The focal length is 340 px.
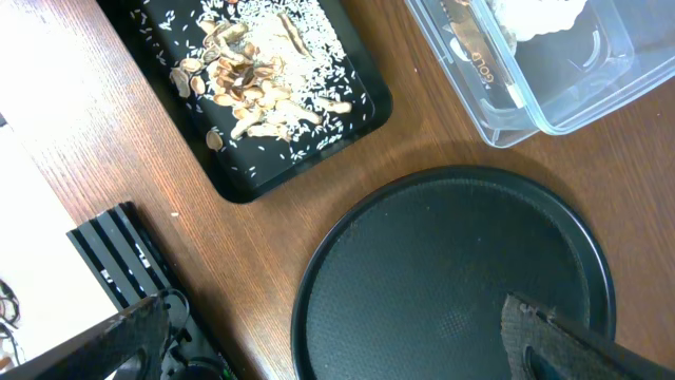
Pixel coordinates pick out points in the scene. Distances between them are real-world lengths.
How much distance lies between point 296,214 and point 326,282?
0.264ft

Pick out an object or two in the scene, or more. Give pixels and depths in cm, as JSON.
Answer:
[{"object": "flat black tray", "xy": [353, 127], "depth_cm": 35.9}]

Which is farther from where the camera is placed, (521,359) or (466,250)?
(466,250)

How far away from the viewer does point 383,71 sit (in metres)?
0.358

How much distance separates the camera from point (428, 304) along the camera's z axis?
1.263ft

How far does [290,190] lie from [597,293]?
37.1 centimetres

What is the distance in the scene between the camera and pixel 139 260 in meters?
0.341

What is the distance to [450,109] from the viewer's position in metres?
0.368

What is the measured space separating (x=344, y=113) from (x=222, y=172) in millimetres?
140

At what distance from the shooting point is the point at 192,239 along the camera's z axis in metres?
0.359

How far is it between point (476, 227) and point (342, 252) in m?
0.152

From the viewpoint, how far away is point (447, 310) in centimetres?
38.8

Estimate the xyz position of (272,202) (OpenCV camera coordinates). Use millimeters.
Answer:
(-70, 12, 362)

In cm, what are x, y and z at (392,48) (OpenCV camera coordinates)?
(5.6, -14.9, 35.7)

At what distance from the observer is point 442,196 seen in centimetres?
37.4

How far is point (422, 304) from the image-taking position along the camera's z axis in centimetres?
38.4
